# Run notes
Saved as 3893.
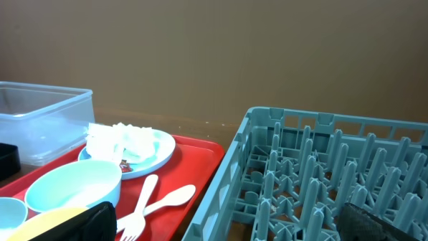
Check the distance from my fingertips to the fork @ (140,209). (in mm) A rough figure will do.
275 millimeters.
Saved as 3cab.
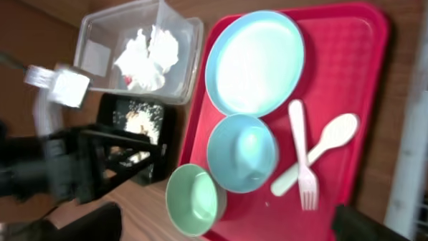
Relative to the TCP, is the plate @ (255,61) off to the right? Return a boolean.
True
